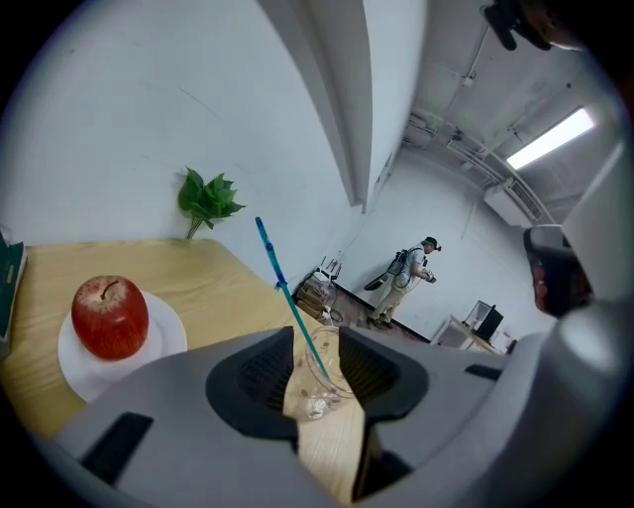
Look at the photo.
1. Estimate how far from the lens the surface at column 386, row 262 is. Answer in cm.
Approximately 267.6 centimeters.
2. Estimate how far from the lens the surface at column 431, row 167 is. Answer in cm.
Approximately 231.5 centimeters.
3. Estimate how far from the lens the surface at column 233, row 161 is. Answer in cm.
Approximately 34.4 centimeters.
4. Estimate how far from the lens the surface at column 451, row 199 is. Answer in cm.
Approximately 225.3 centimeters.
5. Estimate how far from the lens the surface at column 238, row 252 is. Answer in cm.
Approximately 57.6 centimeters.
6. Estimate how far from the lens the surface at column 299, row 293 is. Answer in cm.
Approximately 173.3 centimeters.
